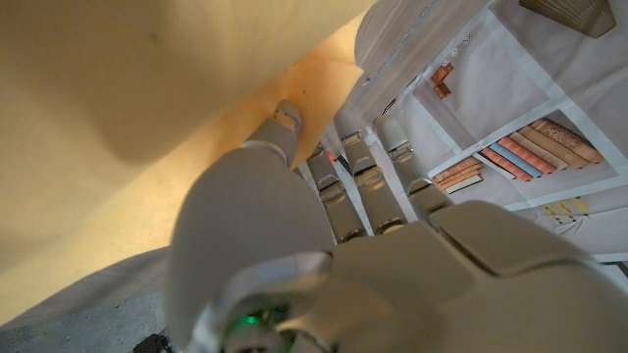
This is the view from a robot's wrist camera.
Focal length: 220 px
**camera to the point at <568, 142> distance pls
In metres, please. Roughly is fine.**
0.39 metres

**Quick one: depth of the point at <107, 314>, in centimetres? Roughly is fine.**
61 centimetres

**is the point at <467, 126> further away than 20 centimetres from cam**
yep

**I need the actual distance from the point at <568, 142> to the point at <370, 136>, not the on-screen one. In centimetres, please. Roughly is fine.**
44 centimetres

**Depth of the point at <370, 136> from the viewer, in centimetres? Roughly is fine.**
74 centimetres

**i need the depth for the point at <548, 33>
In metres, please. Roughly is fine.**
0.35 metres

